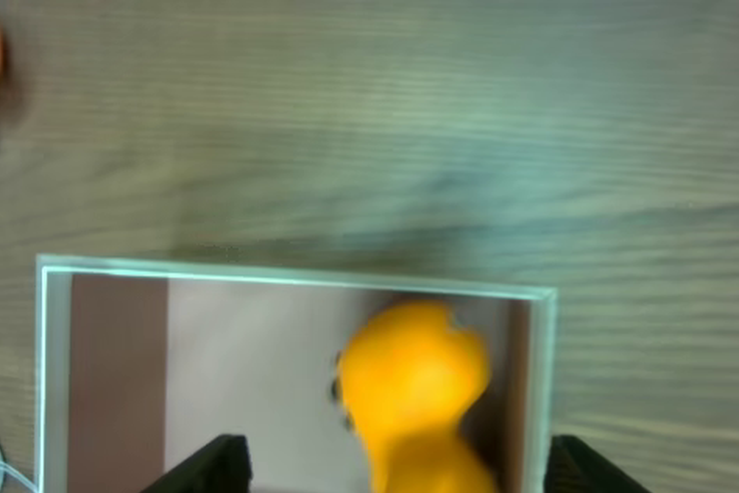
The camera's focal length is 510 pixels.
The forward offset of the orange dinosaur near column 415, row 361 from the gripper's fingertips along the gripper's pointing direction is 10.8 centimeters.
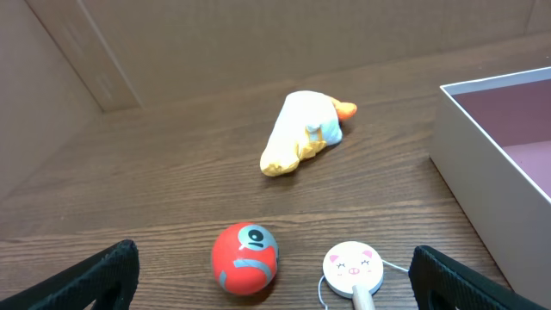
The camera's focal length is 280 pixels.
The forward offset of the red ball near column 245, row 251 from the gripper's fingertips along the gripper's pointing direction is 9.4 centimeters.
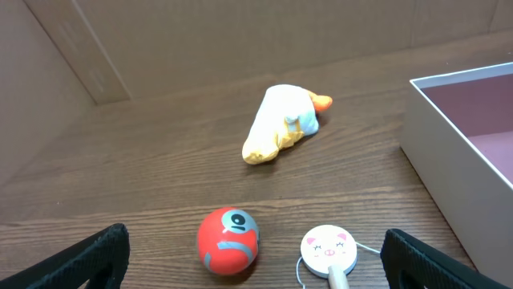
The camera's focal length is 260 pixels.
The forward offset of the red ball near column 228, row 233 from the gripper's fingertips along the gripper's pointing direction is 9.5 centimeters.
